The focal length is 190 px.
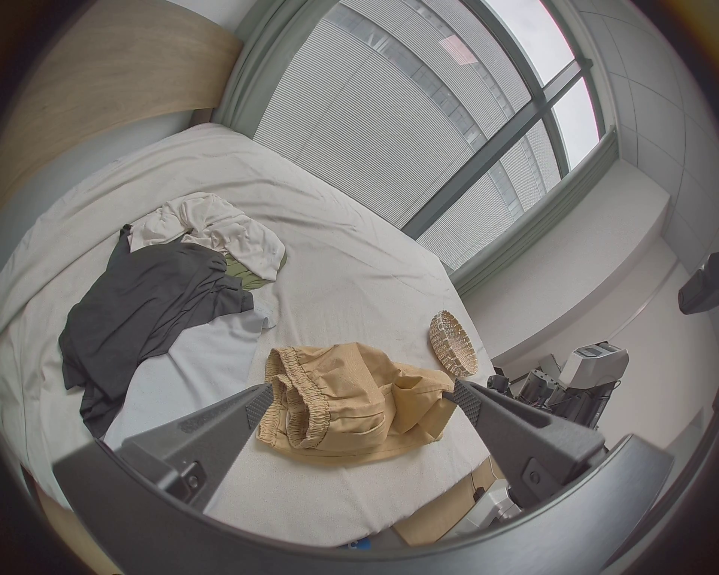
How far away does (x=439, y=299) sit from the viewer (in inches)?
40.92

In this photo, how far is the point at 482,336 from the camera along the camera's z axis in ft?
5.920

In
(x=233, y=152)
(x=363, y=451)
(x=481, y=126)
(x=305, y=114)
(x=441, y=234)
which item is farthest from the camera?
(x=441, y=234)

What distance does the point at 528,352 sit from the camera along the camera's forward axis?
1.717m

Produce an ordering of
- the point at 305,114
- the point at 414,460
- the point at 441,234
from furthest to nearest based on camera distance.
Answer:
the point at 441,234
the point at 305,114
the point at 414,460

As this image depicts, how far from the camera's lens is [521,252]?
1.626m

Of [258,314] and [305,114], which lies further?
[305,114]

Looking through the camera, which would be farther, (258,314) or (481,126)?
(481,126)

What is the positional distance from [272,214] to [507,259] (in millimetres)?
2103

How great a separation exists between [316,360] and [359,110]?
4.297 feet

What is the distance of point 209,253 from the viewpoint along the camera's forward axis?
1.019 feet

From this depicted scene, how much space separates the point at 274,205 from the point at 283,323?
42.9 centimetres

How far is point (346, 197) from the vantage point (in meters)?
1.129

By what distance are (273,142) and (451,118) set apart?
1.157 m

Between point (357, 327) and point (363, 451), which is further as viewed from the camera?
point (357, 327)

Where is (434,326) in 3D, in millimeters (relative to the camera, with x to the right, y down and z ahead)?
(270, 140, 670)

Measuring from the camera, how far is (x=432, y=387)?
1.065ft

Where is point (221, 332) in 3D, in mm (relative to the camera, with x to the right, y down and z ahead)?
(-227, 74, 274)

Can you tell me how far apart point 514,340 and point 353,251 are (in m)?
1.858

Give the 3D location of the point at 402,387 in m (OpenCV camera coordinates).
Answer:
(0.088, 0.204, 0.365)

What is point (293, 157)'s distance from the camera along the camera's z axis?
103.0 cm

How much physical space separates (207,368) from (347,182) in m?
1.311

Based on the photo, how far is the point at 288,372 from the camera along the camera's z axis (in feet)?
0.954
